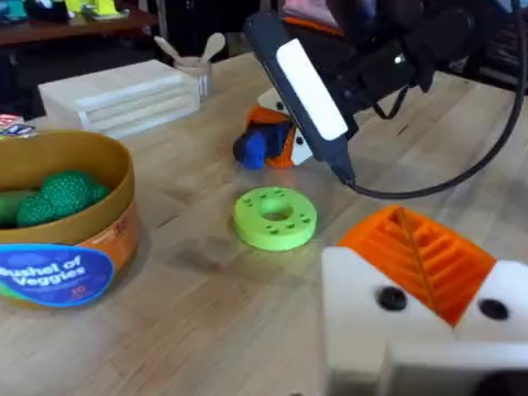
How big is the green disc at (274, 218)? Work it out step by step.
Real size ~ 8.5 cm
Endpoints: (233, 218), (316, 218)
Apparent size = 316 - 233 = 83 px
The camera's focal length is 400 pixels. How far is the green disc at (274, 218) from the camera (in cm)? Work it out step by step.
Depth = focal length * real size / apparent size = 400 * 8.5 / 83 = 41.0 cm
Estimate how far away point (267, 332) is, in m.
0.325
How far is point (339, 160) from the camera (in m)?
0.346
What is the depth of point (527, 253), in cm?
43.2
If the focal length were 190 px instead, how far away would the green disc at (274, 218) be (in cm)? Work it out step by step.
Depth = focal length * real size / apparent size = 190 * 8.5 / 83 = 19.5 cm
